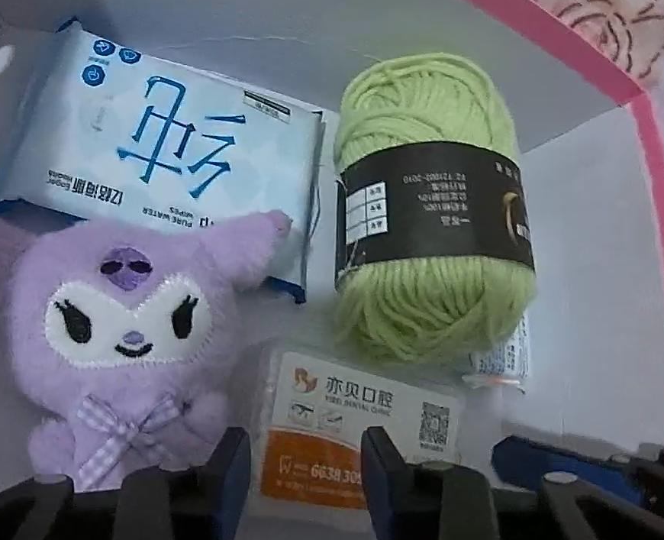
The estimated depth of the surface at (520, 43) from the camera is 23 cm.
Measured from the camera, the closer of the surface at (578, 287) and the surface at (228, 342) is the surface at (228, 342).
From the lens, the surface at (374, 61) is about 25 cm away.
A straight line from the surface at (374, 61) to the surface at (578, 287) would be 15 cm long.
A straight line from the surface at (520, 43) to the surface at (499, 208) would be 8 cm long.
Measured in 3D, the distance from the surface at (172, 11) to the surface at (228, 342) is 14 cm.
Relative to the camera, the surface at (499, 208) sits at a depth of 22 cm.
